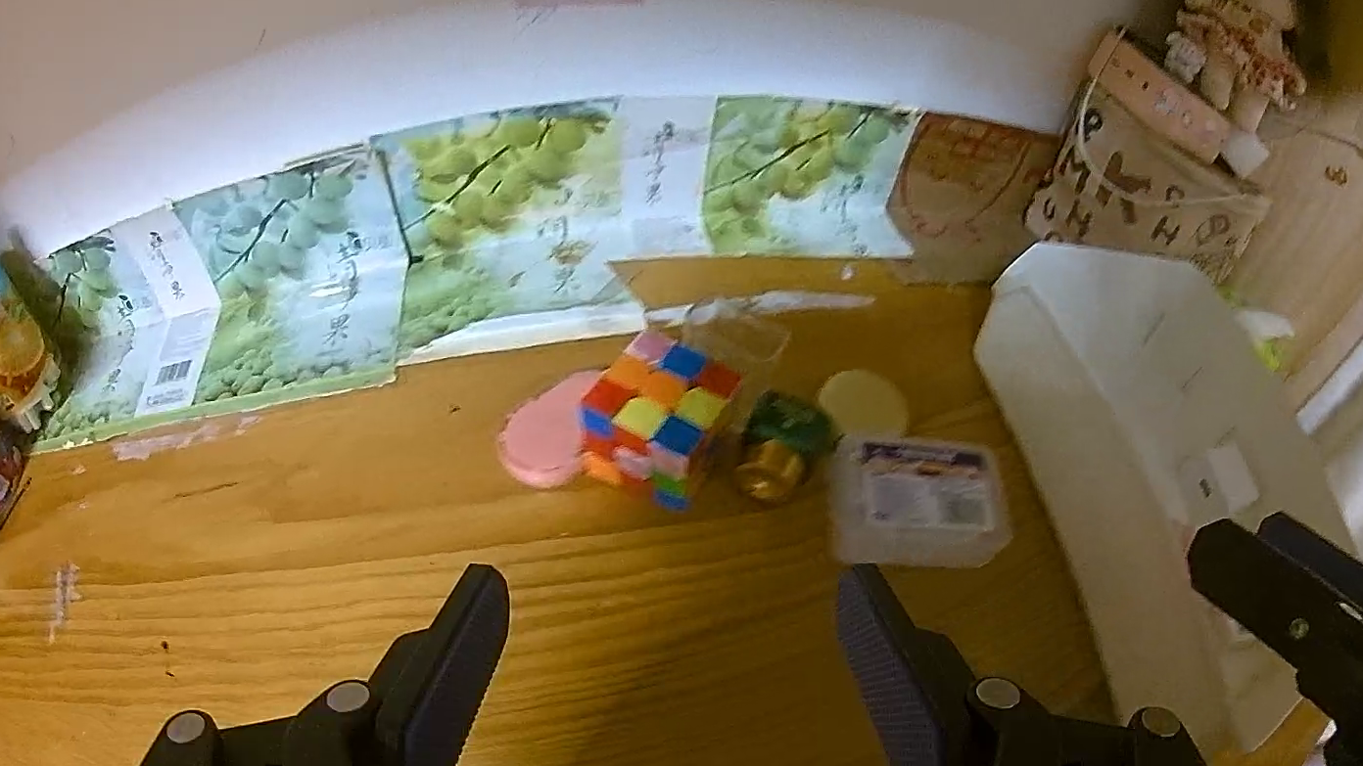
the puzzle cube aperture needed	5.8 centimeters
